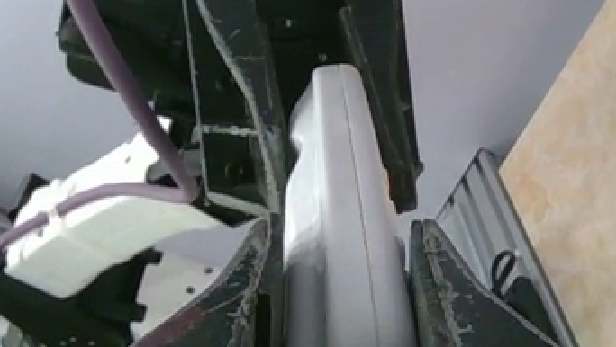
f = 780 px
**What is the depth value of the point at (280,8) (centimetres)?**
26.2 centimetres

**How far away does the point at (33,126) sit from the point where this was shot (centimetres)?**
85.6 centimetres

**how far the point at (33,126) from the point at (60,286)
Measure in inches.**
14.3 inches

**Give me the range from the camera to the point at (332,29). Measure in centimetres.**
26.2 centimetres

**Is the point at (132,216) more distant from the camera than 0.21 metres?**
yep

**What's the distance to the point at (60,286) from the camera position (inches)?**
21.3 inches

